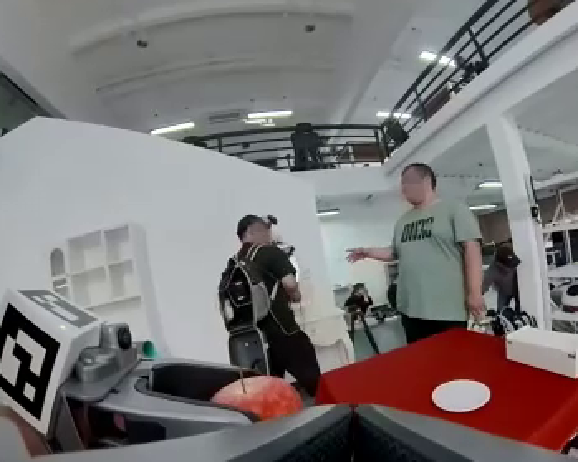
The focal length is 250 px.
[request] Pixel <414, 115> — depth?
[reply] Somewhere near 3.76 m.
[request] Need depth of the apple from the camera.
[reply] Roughly 0.15 m from the viewpoint.
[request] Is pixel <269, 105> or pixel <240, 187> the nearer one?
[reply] The nearer one is pixel <240, 187>.
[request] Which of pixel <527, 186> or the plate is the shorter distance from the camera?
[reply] The plate, by the look of it.
